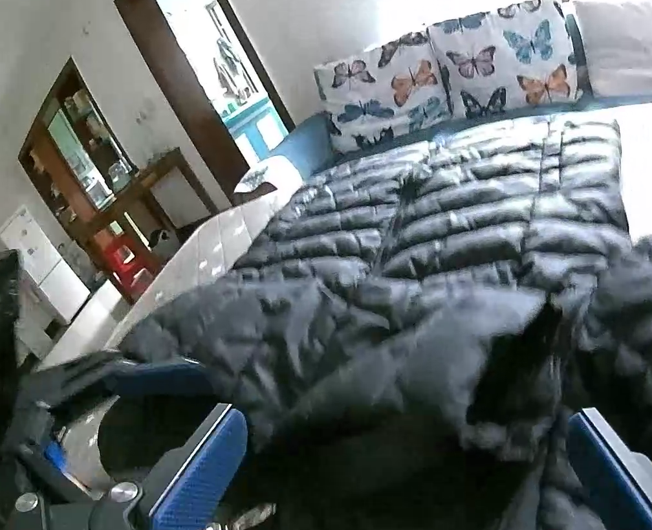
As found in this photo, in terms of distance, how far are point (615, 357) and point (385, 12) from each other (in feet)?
7.37

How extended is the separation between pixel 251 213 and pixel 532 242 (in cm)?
64.0

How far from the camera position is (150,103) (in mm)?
2986

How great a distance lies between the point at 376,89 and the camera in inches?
73.42

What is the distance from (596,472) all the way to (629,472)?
0.01 m

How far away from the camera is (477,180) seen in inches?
14.95

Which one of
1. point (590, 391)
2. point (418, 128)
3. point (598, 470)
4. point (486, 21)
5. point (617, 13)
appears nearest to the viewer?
point (598, 470)

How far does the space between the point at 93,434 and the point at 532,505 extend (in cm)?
56.2

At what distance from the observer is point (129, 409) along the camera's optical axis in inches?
8.49

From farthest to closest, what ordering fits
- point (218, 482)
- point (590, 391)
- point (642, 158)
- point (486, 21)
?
point (486, 21) > point (642, 158) > point (590, 391) > point (218, 482)

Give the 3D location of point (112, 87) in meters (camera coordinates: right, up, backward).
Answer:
(-1.957, 1.556, -2.911)

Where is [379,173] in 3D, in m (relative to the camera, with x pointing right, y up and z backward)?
(0.068, 0.121, -0.517)

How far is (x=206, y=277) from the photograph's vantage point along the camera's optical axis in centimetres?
67.6

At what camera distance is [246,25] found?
6.962 ft

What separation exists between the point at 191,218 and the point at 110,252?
36.22 inches

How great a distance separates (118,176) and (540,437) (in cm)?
417.2

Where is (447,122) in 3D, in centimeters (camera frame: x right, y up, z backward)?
(54.6, 68.0, -173.3)

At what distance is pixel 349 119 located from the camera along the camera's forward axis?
1.99m

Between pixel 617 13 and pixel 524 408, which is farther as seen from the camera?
pixel 617 13

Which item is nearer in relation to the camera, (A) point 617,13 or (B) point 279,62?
(A) point 617,13

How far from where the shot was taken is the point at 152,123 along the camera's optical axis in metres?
3.13

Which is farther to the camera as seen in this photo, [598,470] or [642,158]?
[642,158]

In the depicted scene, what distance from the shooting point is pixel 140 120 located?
3.12 m
